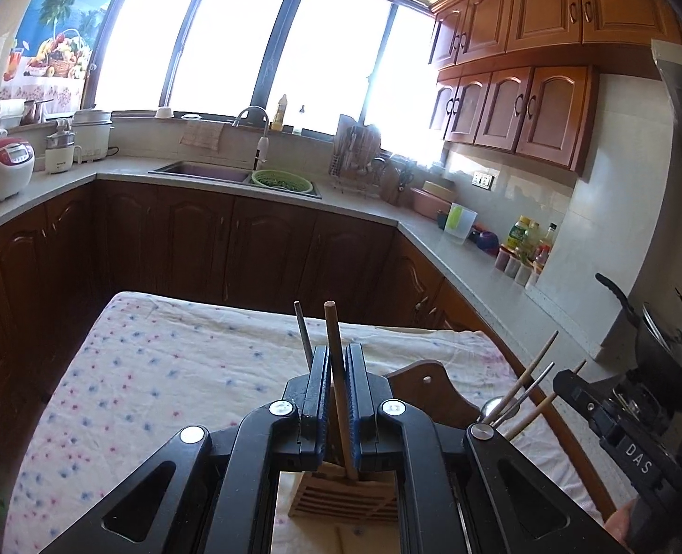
Q1. How far away from the viewer does the spot at pixel column 251, row 282 sit? [meters]
A1. 1.3 m

Q2. Give me the depth of the spot at pixel column 102, row 202. [meters]
A2. 1.0 m

Q3. The spot at pixel column 251, row 282 to the spot at pixel column 365, row 300, how far? [meters]
A3. 0.6 m

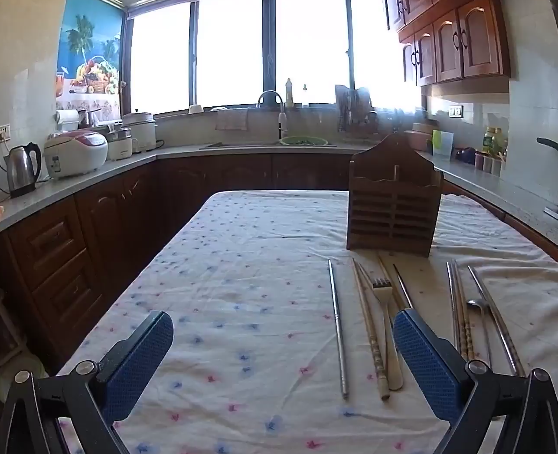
Q4. How far away from the viewer does the spot at pixel column 107, row 207 sit? [meters]
A4. 1.0 m

Q5. Give me the depth of the spot at pixel column 445, row 140. [meters]
A5. 1.2 m

Q6. The spot at pixel column 384, row 442 to the spot at pixel column 445, row 140, how far? [meters]
A6. 1.5 m

